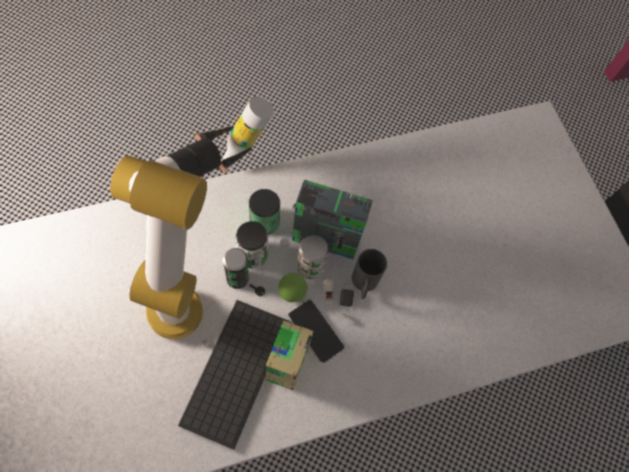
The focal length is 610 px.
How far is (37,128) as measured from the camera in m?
2.293

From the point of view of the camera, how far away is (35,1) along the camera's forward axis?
2.530 m

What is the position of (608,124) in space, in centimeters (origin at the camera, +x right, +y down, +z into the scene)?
(120.1, -45.5, 249.2)

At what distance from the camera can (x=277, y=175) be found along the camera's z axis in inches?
61.20

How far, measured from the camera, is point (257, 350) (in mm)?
1356

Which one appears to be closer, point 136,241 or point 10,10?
point 136,241

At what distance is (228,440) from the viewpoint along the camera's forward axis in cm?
127.7

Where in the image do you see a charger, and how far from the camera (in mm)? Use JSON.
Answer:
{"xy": [346, 297], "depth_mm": 1412}

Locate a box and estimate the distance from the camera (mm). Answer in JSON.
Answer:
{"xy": [288, 355], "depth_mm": 1204}

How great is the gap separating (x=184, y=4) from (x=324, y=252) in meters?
1.696

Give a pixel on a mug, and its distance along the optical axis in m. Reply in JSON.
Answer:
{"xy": [371, 266], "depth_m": 1.469}

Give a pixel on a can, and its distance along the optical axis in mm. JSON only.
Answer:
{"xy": [312, 257], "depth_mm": 1341}

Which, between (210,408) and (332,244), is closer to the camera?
(210,408)

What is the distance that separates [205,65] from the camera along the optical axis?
8.083ft

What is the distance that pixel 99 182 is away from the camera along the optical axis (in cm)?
222.2

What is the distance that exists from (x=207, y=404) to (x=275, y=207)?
45.5 centimetres

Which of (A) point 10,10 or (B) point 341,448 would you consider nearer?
(B) point 341,448

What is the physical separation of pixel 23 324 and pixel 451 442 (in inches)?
51.90

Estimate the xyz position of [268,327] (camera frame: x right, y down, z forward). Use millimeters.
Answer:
(-103, 207, 1378)

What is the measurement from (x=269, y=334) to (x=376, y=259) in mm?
300

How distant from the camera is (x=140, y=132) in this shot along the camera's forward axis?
2318 millimetres
